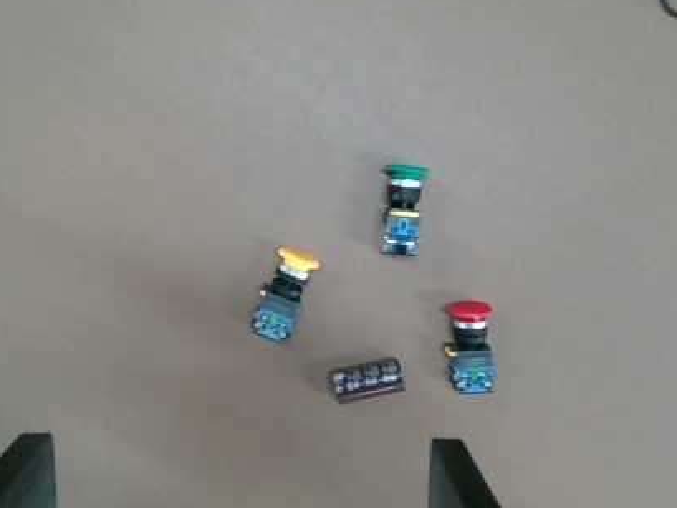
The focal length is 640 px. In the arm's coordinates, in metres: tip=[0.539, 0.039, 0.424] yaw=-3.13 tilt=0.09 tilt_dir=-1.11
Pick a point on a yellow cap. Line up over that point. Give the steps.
Yellow cap: pixel (295, 258)
Spot straight below the gripper: (291, 271)
Gap right in the image ≈ 0.003 m
Gap up in the image ≈ 0.011 m
Image right, in the arm's axes = (cos(yaw), sin(yaw)) = (cos(-3.13), sin(-3.13)) = (-1.000, -0.012)
Image up, in the arm's axes = (-sin(yaw), cos(yaw)) = (0.012, -1.000)
Move = gap right × image right + gap up × image up = 0.003 × (-1.000, -0.012) + 0.011 × (0.012, -1.000) = (-0.003, -0.011) m
Goal = tip + move = (0.539, 0.039) + (-0.003, -0.011) = (0.536, 0.028) m
Length of the move = √((-0.003)² + (-0.011)²) = 0.011 m
Lined up before moving (within 0.02 m)? 0.011 < 0.02, so yes
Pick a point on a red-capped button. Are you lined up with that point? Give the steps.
Red-capped button: pixel (460, 310)
Spot straight below the gripper: (291, 271)
Gap right in the image ≈ 0.150 m
Gap up in the image ≈ -0.037 m
Image right, in the arm's axes = (cos(yaw), sin(yaw)) = (cos(-3.13), sin(-3.13)) = (-1.000, -0.012)
Image up, in the arm's axes = (-sin(yaw), cos(yaw)) = (0.012, -1.000)
Move = gap right × image right + gap up × image up = 0.150 × (-1.000, -0.012) + (-0.037) × (0.012, -1.000) = (-0.150, 0.035) m
Goal = tip + move = (0.539, 0.039) + (-0.150, 0.035) = (0.389, 0.074) m
Length of the move = √((-0.150)² + 0.035²) = 0.154 m
Lined up (within 0.02 m)? 0.154 ≥ 0.02, so no
